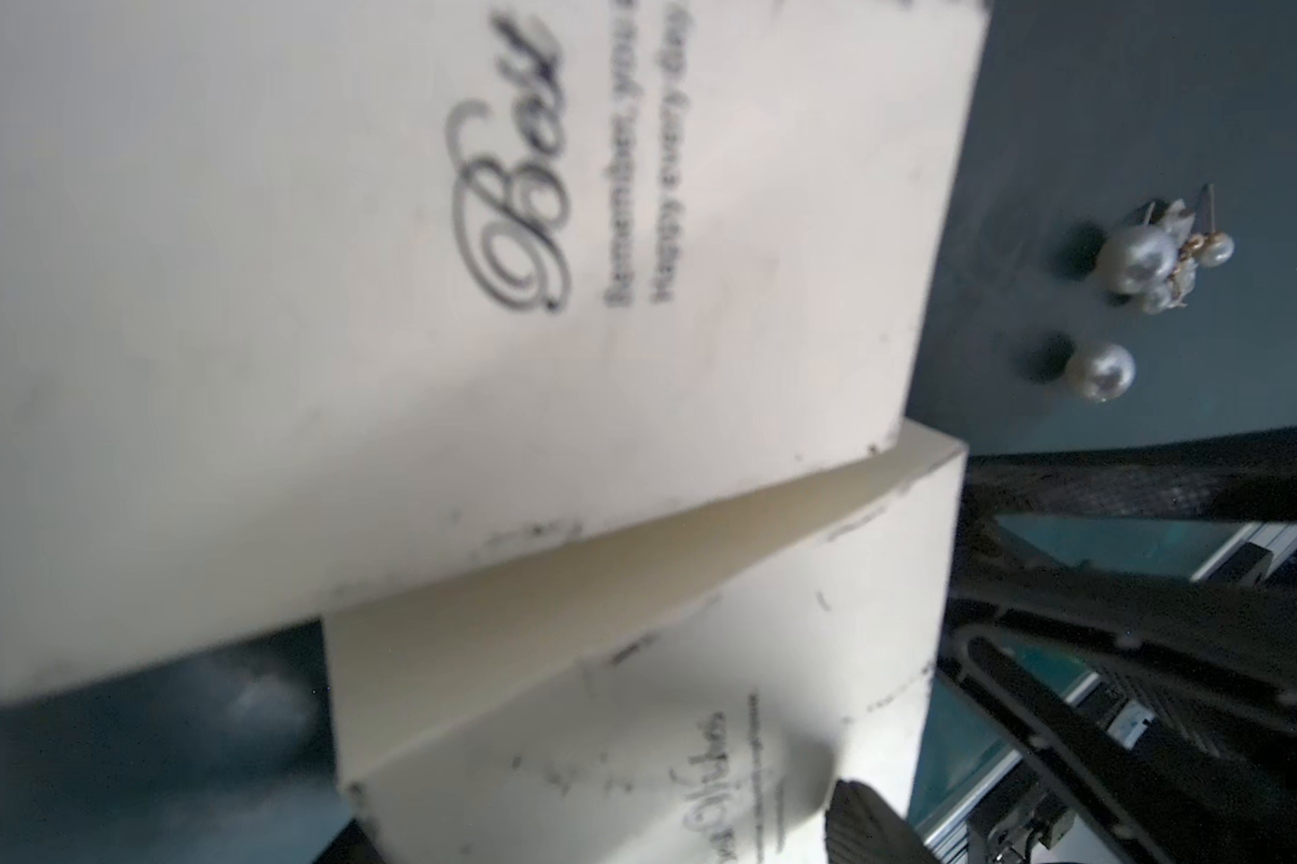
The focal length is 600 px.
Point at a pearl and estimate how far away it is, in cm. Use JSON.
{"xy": [1135, 261], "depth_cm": 12.9}
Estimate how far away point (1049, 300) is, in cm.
12.6
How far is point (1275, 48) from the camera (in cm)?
12.6
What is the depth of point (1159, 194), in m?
0.127
